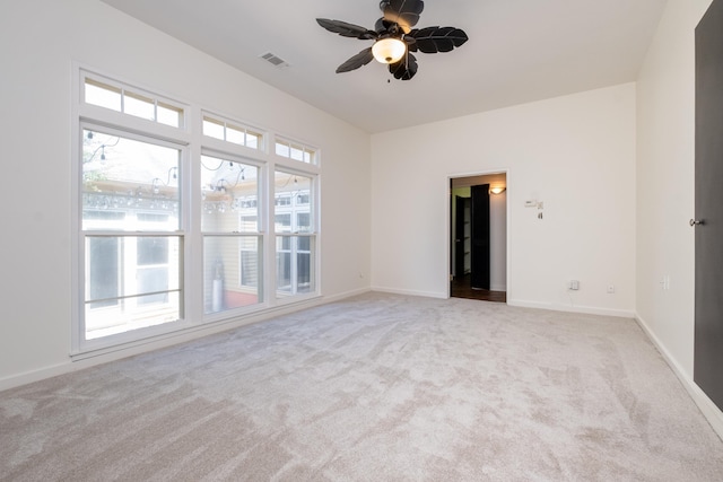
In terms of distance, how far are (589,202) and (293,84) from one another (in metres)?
4.46

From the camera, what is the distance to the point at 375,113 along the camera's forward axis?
5.11m

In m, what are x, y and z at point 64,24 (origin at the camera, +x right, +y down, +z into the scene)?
(-2.40, -1.76, 2.46)

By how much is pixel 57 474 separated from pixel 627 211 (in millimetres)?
5867

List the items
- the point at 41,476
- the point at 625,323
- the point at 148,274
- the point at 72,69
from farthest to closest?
1. the point at 625,323
2. the point at 148,274
3. the point at 72,69
4. the point at 41,476

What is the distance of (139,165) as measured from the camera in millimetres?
2986

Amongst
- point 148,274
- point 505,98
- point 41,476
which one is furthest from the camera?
point 505,98

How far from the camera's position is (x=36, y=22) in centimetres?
232

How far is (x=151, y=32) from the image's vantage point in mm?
2971

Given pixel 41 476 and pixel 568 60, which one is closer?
pixel 41 476

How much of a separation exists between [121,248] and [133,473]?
2.16m

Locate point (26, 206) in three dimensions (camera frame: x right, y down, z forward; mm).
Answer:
(-2526, -264, 2287)

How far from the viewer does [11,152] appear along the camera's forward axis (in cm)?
222

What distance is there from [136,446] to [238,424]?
50 centimetres

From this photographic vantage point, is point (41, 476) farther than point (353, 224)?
No

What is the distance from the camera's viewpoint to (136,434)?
5.50ft

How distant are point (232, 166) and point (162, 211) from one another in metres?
1.00

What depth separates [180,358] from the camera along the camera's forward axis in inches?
108

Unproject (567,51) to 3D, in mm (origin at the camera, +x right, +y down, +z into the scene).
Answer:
(2287, -2106, 3365)

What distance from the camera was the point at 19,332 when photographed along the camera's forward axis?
225cm

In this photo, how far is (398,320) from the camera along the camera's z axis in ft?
13.1

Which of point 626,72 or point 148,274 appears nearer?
point 148,274

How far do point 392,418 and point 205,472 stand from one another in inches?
39.4
